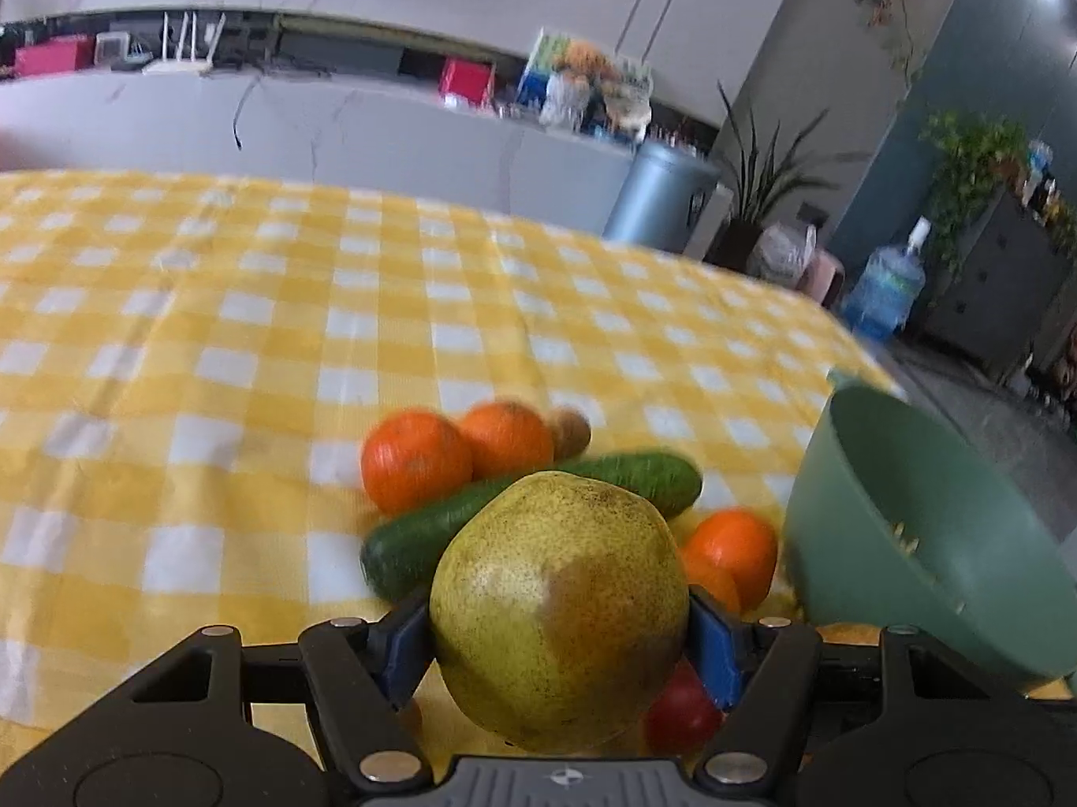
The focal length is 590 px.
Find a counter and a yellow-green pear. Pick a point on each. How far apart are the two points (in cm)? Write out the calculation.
Counter: pixel (169, 340), depth ≈ 25.5 cm
Yellow-green pear: pixel (559, 611), depth ≈ 10.8 cm
Difference across the image ≈ 22.7 cm
Depth difference = 25.5 - 10.8 = 14.7 cm
Total distance = √(difference across the image² + depth difference²) = √(22.7² + 14.7²) = 27.0 cm
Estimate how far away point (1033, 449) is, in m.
2.360
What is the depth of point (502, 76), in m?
1.587
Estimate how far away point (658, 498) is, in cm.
25.7
